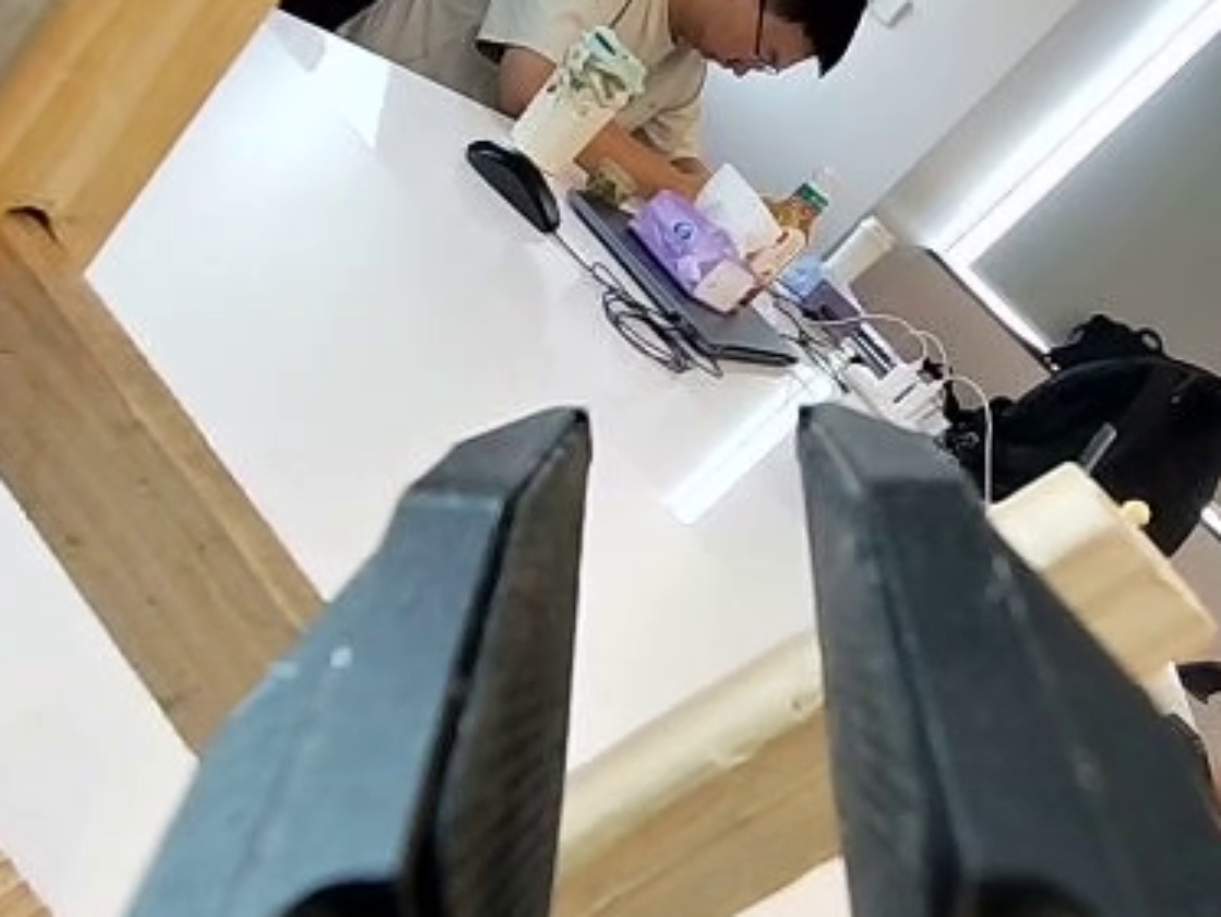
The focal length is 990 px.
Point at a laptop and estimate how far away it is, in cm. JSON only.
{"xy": [731, 335], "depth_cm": 103.4}
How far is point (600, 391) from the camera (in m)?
0.699
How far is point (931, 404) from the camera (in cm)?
141.9
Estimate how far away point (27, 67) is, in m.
0.127
